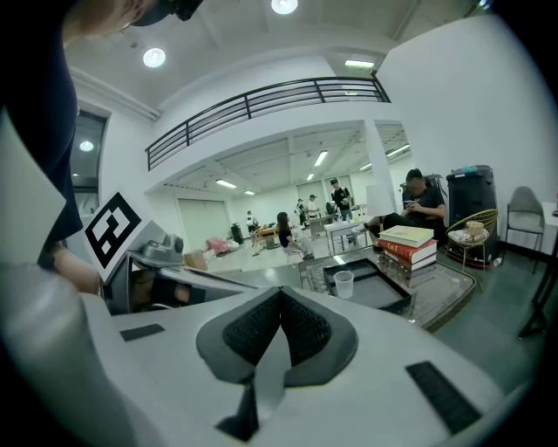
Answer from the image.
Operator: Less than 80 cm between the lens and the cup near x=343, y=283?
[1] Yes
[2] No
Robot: 1
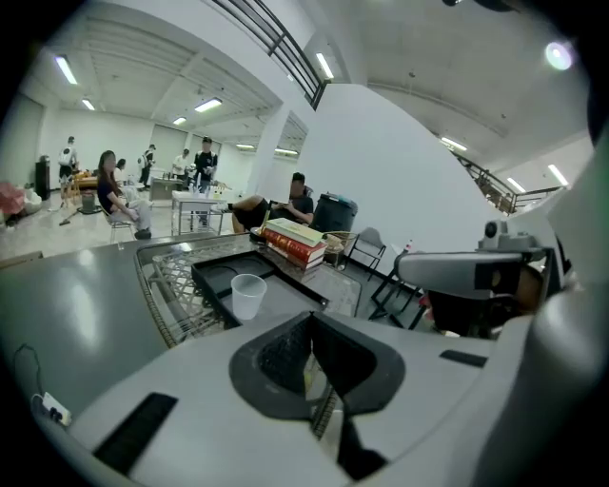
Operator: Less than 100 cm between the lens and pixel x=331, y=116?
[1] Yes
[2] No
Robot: 2
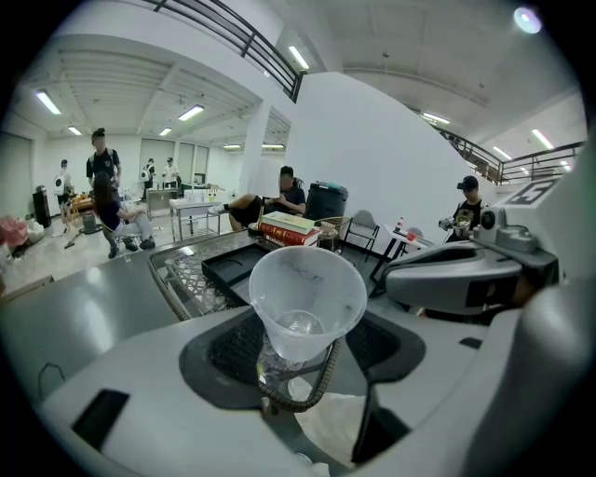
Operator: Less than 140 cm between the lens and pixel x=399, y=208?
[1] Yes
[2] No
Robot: 2
